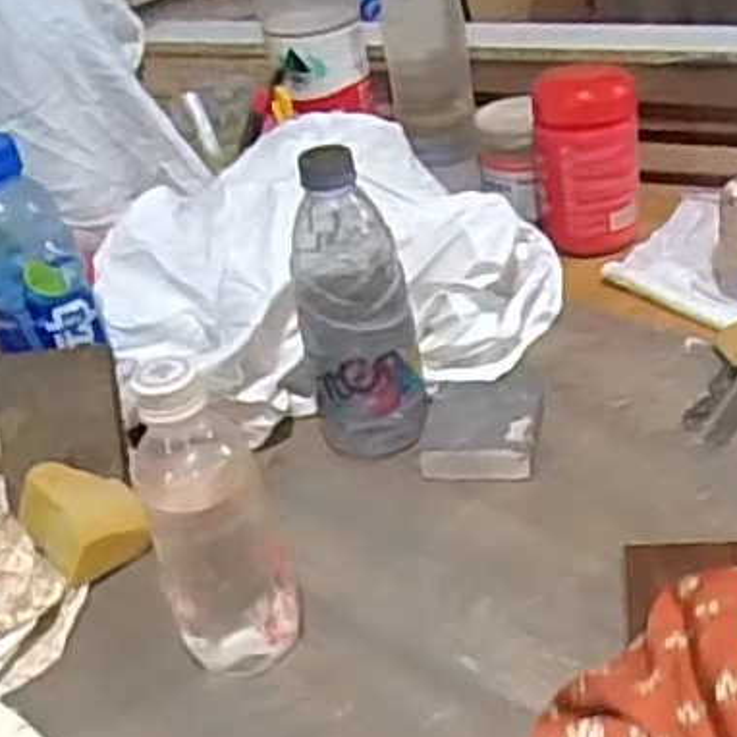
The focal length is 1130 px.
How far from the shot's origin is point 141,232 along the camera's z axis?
80.2 cm

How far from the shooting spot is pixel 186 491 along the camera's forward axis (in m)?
0.531

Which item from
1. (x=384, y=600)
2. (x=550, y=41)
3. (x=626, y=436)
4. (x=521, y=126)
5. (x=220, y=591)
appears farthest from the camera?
(x=550, y=41)

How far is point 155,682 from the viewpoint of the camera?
58.8cm

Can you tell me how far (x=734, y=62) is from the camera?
1041mm

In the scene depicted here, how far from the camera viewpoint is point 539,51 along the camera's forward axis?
1.133 meters

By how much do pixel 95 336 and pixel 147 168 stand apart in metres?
0.183

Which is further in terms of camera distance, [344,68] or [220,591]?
[344,68]

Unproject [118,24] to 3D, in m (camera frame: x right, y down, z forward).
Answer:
(-0.182, -0.254, 0.874)

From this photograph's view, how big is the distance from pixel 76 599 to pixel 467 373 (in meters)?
0.303

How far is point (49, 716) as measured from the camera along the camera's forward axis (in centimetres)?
57.0

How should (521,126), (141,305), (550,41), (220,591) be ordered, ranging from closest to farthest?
(220,591), (141,305), (521,126), (550,41)

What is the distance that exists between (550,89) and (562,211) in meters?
0.097

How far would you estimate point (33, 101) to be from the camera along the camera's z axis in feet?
2.602

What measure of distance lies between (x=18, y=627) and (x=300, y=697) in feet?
0.503

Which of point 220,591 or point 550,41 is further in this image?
point 550,41

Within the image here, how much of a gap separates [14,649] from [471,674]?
0.235 meters

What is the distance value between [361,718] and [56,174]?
0.470 meters

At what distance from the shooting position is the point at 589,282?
900mm

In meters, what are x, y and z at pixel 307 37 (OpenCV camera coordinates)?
(-0.049, -0.277, 0.971)

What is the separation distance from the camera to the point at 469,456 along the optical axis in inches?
26.72

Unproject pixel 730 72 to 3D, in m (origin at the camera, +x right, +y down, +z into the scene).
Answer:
(0.341, -0.279, 1.048)
